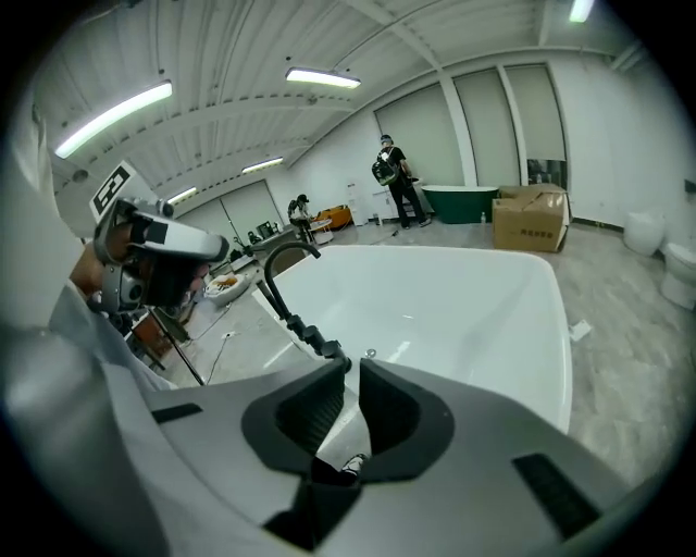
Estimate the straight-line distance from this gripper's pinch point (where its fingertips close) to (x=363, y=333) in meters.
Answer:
1.01

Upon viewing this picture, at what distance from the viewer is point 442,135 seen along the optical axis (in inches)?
88.18

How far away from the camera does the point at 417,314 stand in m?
0.95

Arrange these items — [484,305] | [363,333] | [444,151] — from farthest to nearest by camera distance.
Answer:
[444,151]
[363,333]
[484,305]

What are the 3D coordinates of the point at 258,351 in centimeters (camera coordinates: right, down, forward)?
(-88.7, 70.6, 135.5)

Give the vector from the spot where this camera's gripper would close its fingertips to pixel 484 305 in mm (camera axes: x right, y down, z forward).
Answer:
(635, 76, 537)

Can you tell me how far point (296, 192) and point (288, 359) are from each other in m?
6.46

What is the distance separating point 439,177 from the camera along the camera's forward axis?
2.75m

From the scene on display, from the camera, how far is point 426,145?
2.54 metres

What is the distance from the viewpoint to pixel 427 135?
7.890ft

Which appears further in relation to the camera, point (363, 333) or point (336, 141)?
point (336, 141)

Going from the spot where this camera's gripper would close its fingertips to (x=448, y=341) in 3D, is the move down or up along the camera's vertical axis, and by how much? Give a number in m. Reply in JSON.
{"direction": "down", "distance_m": 0.291}

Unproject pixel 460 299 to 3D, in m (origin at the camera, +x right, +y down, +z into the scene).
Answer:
(0.547, 0.110, 0.730)

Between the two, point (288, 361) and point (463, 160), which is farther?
point (463, 160)

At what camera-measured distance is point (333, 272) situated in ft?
4.59

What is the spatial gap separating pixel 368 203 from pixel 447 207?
2.28 meters

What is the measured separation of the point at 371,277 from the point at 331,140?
463.2 centimetres

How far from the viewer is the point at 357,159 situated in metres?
3.60

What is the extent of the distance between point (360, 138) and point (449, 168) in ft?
7.18

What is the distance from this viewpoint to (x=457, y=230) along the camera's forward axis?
220.6 cm

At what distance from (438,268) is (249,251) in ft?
18.93

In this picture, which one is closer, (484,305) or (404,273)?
(484,305)

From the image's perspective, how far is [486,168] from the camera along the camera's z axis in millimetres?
2069

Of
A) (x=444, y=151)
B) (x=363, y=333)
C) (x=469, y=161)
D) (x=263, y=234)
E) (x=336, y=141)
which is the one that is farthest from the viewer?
(x=263, y=234)

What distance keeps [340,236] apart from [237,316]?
2.86m

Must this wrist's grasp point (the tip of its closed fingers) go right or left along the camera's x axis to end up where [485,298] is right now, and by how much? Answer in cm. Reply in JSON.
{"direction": "right", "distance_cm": 63.0}

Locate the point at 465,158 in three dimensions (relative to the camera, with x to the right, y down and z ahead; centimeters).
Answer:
(204.7, -214.1, 218.0)
